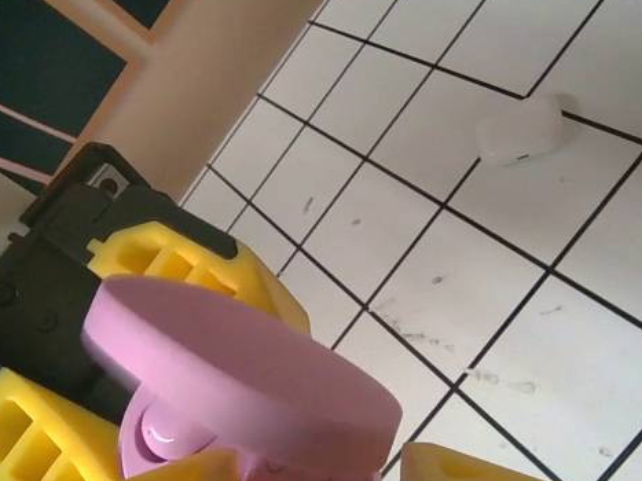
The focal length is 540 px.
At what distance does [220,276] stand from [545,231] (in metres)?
0.299

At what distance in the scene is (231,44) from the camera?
67.2cm

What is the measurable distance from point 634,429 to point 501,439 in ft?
0.243

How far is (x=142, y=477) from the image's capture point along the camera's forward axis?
0.245 feet

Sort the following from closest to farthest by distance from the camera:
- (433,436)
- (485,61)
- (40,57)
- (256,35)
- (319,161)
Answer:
1. (433,436)
2. (485,61)
3. (319,161)
4. (40,57)
5. (256,35)

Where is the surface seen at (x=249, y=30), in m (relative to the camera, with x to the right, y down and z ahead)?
(-0.088, -0.256, 0.677)

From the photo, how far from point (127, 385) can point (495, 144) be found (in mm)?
322

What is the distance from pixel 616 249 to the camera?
13.29 inches

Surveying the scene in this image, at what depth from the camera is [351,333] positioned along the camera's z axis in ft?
1.409

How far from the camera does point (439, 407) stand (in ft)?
1.195

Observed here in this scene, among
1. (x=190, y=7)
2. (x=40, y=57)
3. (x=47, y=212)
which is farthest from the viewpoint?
(x=190, y=7)

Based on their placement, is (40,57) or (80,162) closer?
(80,162)

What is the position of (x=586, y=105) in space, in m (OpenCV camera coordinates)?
(0.186, -0.095, 0.389)

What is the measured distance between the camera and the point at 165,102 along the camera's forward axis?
0.657m

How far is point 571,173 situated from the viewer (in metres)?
0.375

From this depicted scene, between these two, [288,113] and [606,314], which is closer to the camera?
[606,314]

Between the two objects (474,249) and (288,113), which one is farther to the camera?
(288,113)

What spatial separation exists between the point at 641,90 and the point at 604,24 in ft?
0.223

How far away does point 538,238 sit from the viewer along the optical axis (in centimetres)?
37.0

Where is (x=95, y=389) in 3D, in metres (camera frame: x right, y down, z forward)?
(-0.066, 0.044, 0.155)

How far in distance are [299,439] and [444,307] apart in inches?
12.71

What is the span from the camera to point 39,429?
0.377ft

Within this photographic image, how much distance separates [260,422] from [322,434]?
0.40 inches
